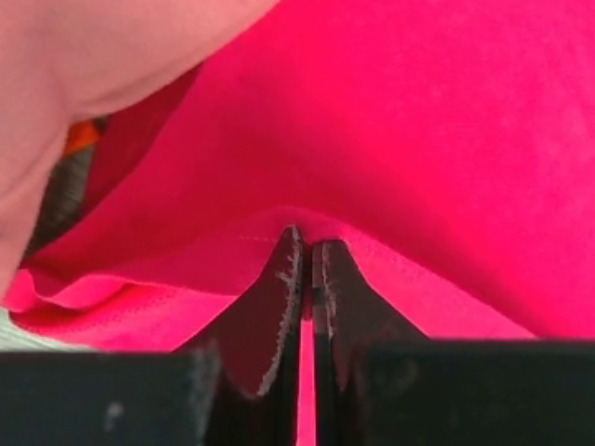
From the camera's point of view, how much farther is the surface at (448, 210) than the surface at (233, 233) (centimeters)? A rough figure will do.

5 cm.

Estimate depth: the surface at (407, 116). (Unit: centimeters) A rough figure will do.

24 cm.

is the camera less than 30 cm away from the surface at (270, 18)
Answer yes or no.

Yes.

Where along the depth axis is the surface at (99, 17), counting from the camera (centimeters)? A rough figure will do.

13 cm.

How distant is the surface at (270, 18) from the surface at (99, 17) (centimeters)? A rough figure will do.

8 cm.

